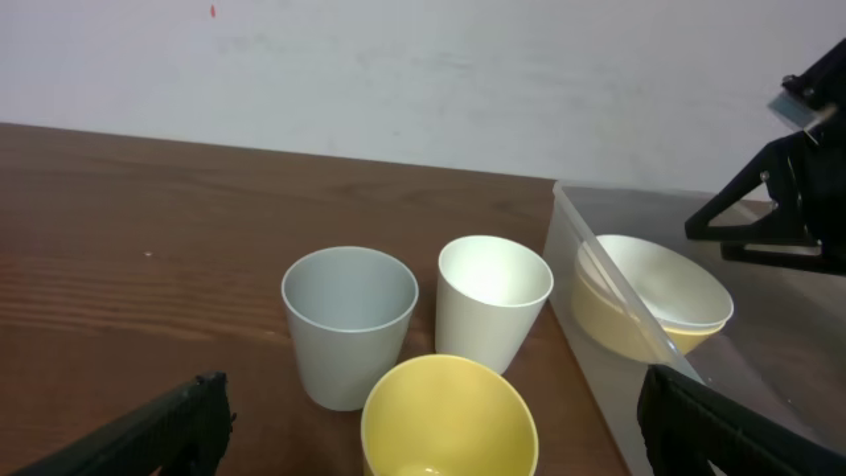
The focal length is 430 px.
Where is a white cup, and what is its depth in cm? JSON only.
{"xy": [495, 279], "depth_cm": 32.2}
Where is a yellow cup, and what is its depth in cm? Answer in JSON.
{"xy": [447, 423], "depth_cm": 22.6}
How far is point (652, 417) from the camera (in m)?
0.077
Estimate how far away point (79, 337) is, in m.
0.292
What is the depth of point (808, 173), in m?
0.244
